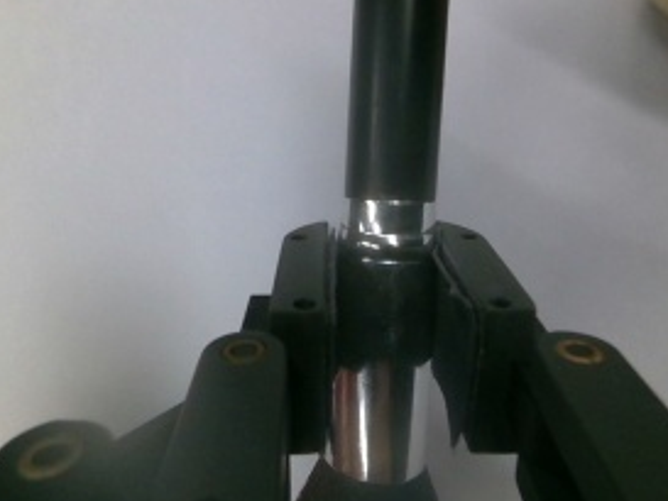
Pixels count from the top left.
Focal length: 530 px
Tell me how far into the scene the surface at [537, 15] sits, measured from the camera.
[1] 29.6 centimeters
[2] 16.9 centimeters
Answer:
[2]
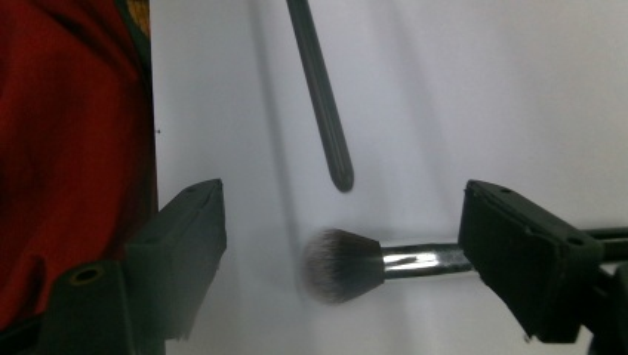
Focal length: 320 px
Tell me how far into the scene the surface at [413, 142] sits, measured from the camera.
[1] 16.6 centimeters
[2] 66.3 centimeters
[3] 132.6 centimeters
[4] 33.2 centimeters
Answer:
[1]
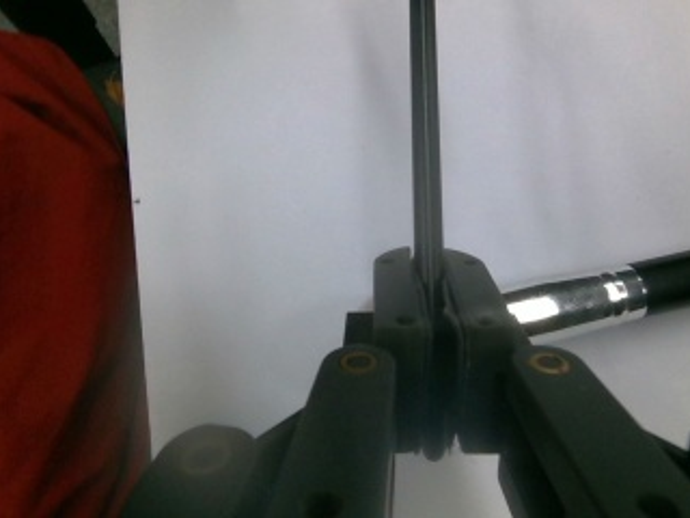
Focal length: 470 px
Tell me how far into the scene the surface at [208, 400] sits, measured from the camera.
[1] 33.8 centimeters
[2] 7.9 centimeters
[3] 16.3 centimeters
[4] 70.0 centimeters
Answer:
[3]
